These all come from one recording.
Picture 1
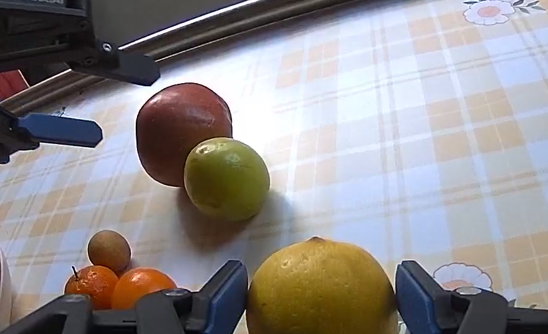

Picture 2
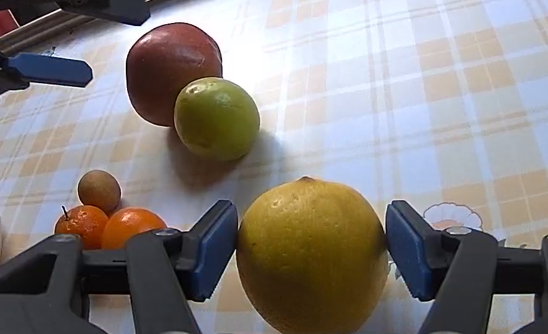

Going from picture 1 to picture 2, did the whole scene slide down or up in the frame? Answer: Up.
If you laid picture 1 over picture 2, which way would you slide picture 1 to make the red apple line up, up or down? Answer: Up.
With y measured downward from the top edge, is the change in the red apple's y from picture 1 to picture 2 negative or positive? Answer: Negative.
